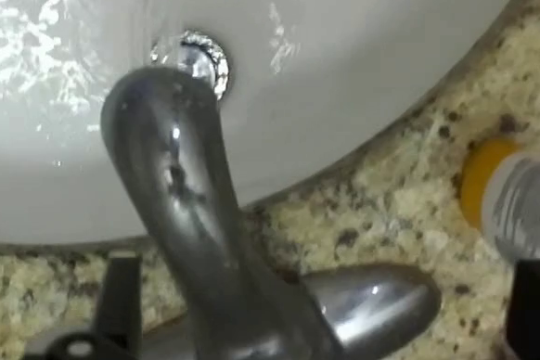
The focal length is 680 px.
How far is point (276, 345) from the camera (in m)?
0.248
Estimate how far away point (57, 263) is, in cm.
30.2
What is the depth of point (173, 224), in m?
0.219
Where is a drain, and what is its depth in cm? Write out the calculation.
Location: (191, 53)
Edge pixels: (167, 41), (229, 76)
Span in the image = sqrt((229 - 167)^2 + (76 - 41)^2) = 71 px
Actual span ≈ 3.0 cm
Depth = focal length * actual span / span in the image = 680 * 3.0 / 71 = 28.7 cm
